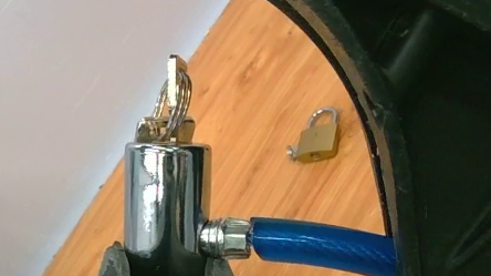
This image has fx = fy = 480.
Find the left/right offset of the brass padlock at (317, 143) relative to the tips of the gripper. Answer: 4.9 inches to the right
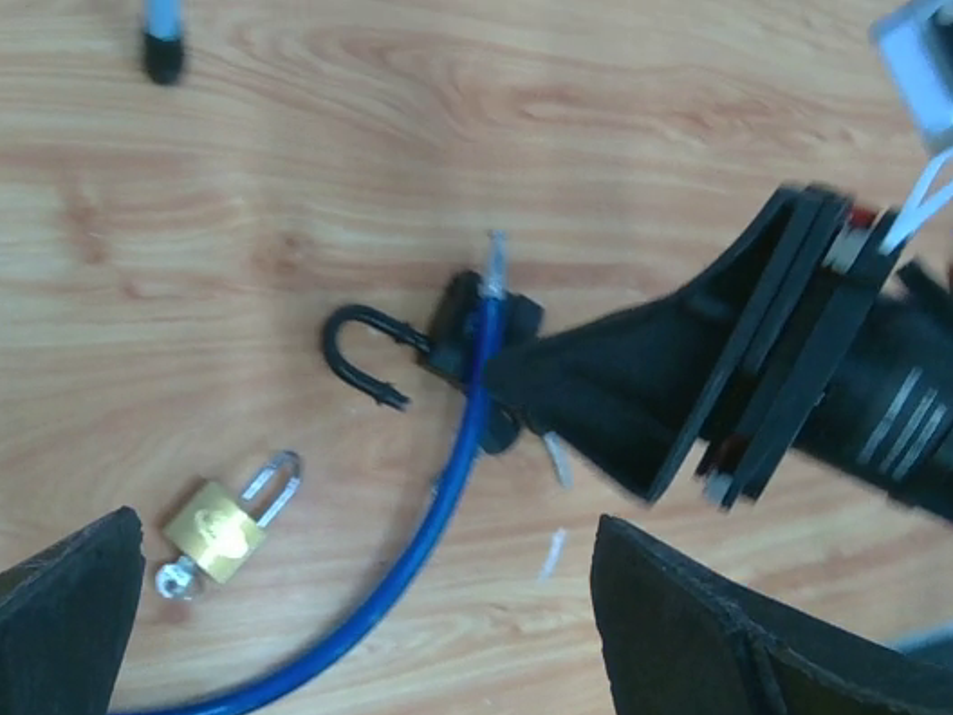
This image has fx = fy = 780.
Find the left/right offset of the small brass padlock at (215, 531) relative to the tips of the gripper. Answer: 2.6 inches to the left
